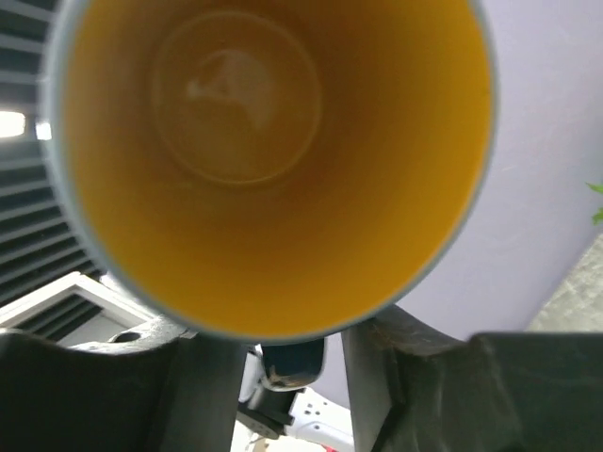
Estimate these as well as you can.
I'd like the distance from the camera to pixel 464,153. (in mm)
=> 89 mm
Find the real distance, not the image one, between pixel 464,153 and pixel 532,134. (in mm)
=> 655 mm
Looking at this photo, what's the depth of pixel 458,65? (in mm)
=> 84 mm
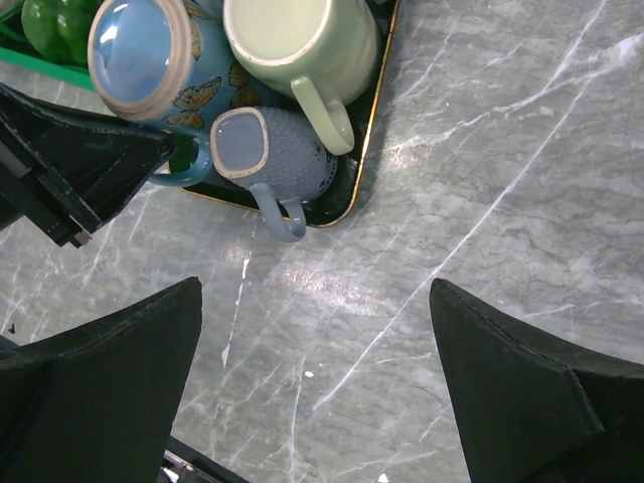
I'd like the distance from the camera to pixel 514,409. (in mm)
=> 82 mm
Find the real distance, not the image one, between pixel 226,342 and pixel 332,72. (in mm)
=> 262 mm
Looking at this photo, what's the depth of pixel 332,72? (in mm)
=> 250 mm
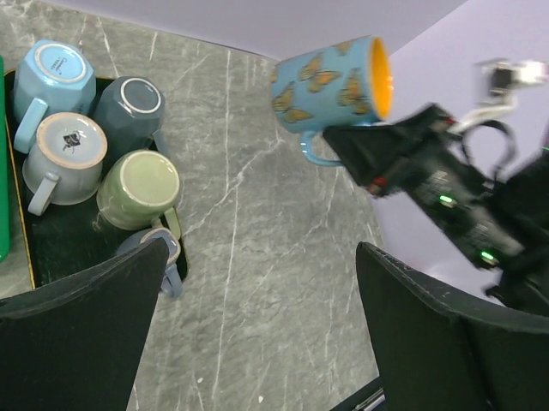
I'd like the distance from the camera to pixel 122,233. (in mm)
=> 452 mm
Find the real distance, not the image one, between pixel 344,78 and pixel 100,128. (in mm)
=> 300 mm
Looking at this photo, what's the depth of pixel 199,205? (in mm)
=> 538 mm
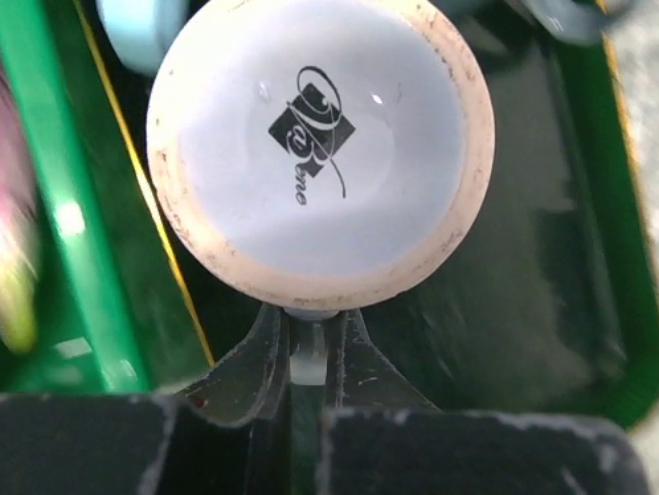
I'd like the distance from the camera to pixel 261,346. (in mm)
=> 103 mm
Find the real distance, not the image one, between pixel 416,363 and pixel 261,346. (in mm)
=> 128 mm
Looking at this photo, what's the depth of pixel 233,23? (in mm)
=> 96 mm
